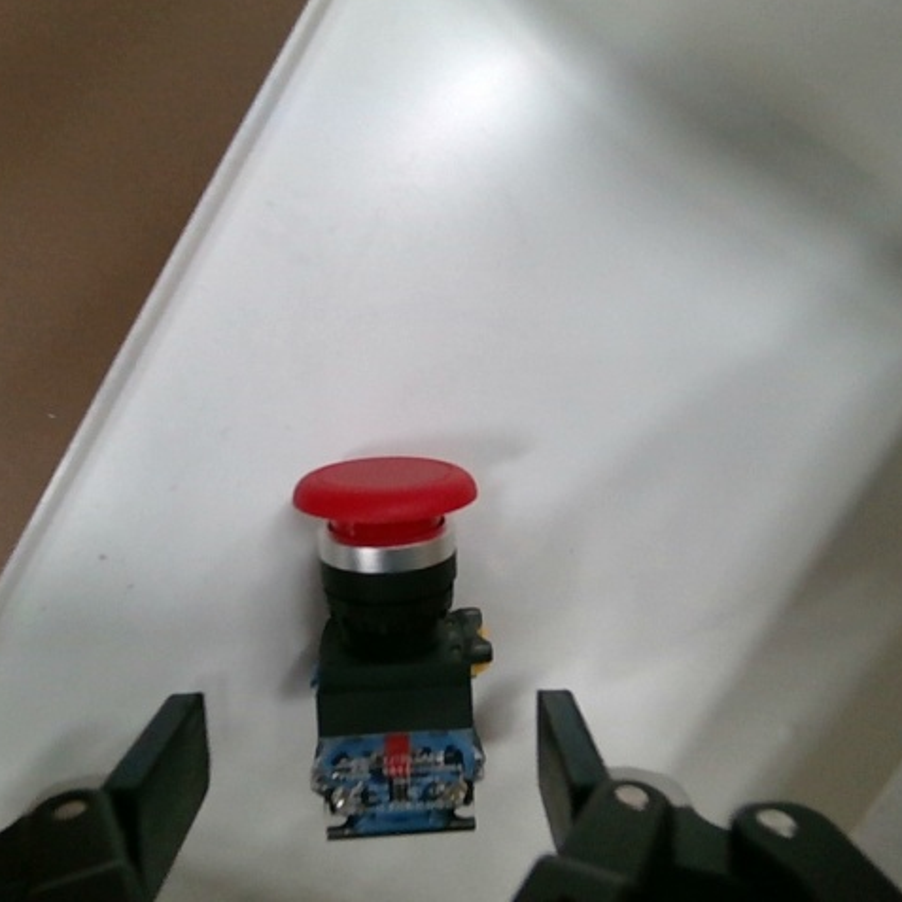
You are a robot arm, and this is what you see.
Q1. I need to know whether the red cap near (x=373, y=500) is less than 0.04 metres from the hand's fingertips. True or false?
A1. false

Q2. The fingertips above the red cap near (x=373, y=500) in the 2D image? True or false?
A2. false

